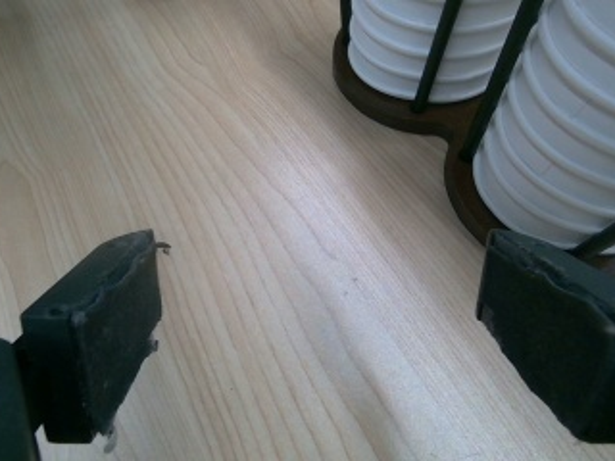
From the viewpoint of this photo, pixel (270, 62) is 258 millimetres away.
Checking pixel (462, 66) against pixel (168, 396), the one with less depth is pixel (168, 396).
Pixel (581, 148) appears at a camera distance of 139 millimetres.
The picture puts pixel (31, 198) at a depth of 212 millimetres.
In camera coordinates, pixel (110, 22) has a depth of 283 millimetres.
